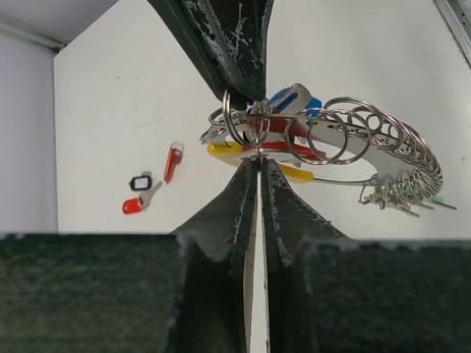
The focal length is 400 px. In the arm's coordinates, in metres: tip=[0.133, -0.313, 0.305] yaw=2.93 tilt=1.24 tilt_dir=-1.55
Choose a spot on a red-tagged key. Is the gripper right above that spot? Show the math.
Red-tagged key: pixel (174, 157)
Spot straight below the gripper: (436, 212)
Offset right in the image ≈ -0.346 m
Offset up in the image ≈ 0.088 m
Image right, in the arm's axes = (cos(yaw), sin(yaw)) = (cos(2.93), sin(2.93)) = (-0.978, 0.210)
Image up, in the arm's axes = (-sin(yaw), cos(yaw)) = (-0.210, -0.978)
Move = offset right × image right + offset up × image up = -0.346 × (-0.978, 0.210) + 0.088 × (-0.210, -0.978) = (0.320, -0.159) m
Goal = tip + move = (0.133, -0.313) + (0.320, -0.159) = (0.453, -0.472) m
Distance to move = √(0.320² + (-0.159)²) = 0.357 m
Lined up (within 0.02 m)? 0.357 ≥ 0.02, so no
